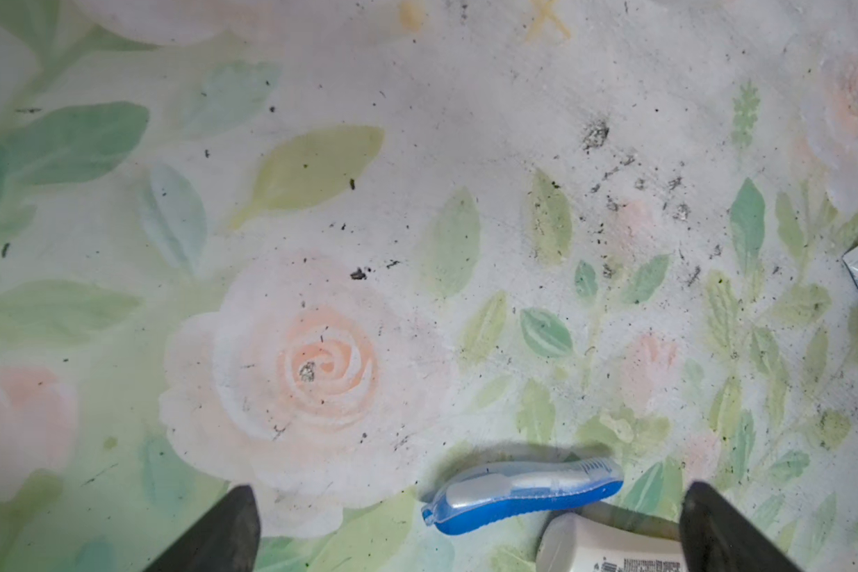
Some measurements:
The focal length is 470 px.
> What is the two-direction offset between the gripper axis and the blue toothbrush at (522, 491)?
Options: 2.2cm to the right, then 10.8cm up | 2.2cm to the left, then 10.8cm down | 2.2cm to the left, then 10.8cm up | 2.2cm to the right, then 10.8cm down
2.2cm to the right, then 10.8cm down
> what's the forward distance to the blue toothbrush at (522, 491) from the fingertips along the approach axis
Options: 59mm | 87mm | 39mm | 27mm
87mm
